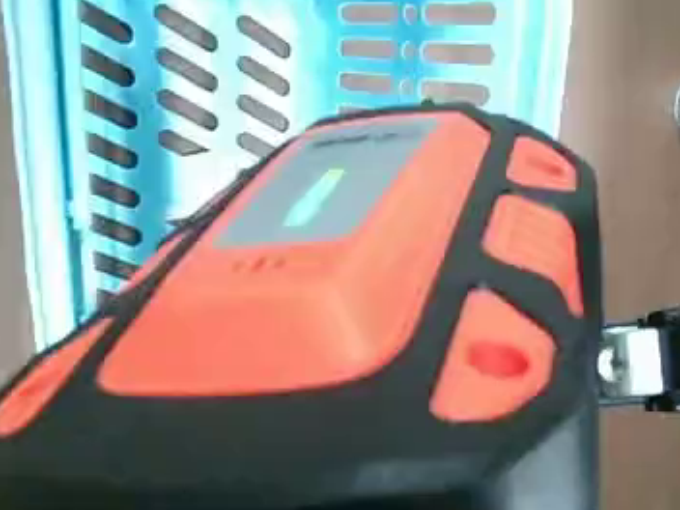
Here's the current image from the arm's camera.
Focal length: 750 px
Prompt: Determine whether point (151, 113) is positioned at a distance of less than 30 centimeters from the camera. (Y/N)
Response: N.

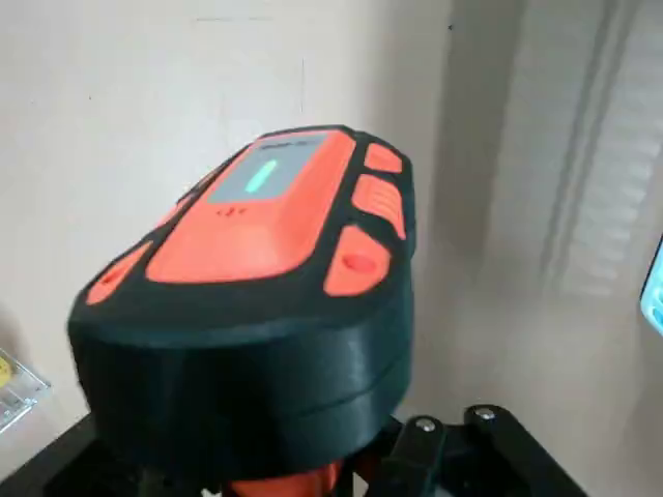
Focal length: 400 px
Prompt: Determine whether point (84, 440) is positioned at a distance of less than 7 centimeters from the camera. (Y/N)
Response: N.

